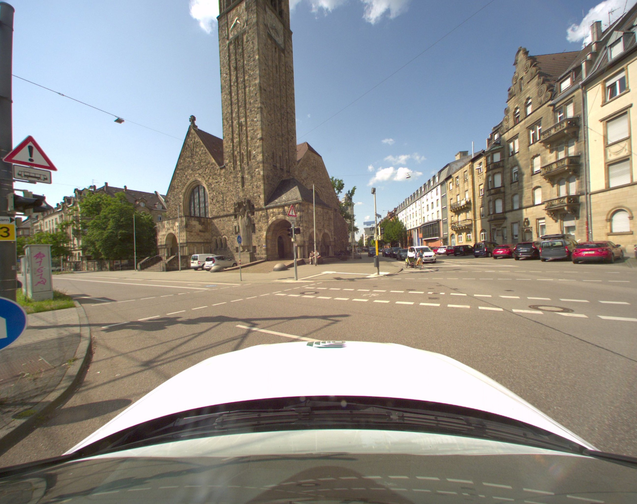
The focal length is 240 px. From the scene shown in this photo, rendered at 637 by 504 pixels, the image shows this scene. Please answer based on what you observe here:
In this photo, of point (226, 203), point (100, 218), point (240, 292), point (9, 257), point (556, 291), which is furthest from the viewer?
point (9, 257)

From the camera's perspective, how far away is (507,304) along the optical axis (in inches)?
247

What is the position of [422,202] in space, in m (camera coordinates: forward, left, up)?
(69.61, -29.03, 13.86)

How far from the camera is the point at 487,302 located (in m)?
6.49

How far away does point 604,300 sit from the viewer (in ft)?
20.4

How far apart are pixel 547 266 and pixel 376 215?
37.6ft

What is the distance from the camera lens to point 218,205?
32586mm

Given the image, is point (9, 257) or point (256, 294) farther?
point (9, 257)

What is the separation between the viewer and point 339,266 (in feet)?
70.2

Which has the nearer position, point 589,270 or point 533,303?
point 533,303

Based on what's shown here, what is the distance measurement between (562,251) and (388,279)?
51.3ft

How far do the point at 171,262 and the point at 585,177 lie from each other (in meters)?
43.7

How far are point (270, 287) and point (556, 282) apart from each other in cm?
1189

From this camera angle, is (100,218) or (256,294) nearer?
(256,294)

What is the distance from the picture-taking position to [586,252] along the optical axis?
15880 millimetres

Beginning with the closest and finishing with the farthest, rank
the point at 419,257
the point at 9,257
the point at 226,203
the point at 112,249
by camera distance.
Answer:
the point at 419,257 < the point at 226,203 < the point at 112,249 < the point at 9,257

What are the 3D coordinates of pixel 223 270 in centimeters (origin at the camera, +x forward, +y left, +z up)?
(2347, 984, -194)

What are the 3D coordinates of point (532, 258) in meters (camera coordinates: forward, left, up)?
(22.57, -19.82, -0.71)

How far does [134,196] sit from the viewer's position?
229 feet

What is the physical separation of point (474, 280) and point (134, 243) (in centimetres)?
4009

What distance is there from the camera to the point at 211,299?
877 cm

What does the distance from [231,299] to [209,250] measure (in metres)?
27.9

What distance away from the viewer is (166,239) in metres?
33.2
